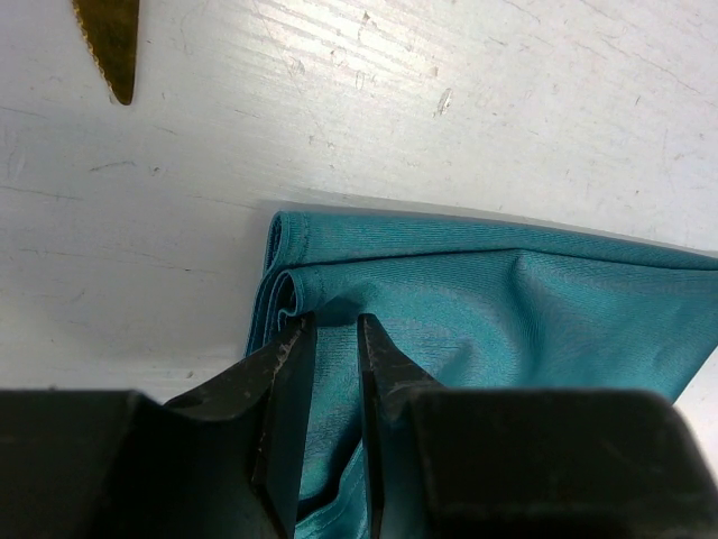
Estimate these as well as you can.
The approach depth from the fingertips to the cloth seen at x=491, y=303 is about 0.018 meters.
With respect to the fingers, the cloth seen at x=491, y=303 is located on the right.
